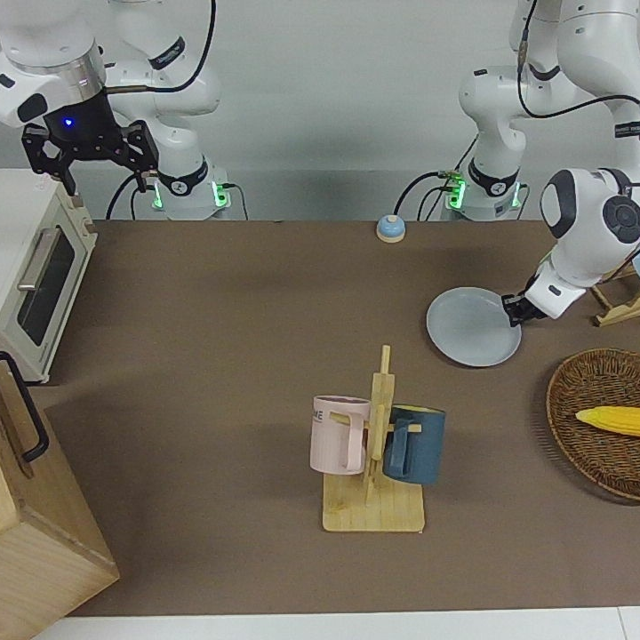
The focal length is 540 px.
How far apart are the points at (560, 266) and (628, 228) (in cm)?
11.7
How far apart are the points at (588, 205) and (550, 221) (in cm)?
6.8
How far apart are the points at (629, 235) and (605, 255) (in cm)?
4.1
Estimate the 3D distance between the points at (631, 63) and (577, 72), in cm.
7.3
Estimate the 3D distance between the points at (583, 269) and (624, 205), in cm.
10.5
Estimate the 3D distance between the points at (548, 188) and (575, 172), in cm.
4.6
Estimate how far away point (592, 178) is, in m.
0.827
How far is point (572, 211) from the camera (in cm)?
81.2
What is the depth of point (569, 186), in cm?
82.3
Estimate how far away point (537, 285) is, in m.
0.871
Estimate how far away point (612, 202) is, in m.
0.767
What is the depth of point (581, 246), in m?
0.795
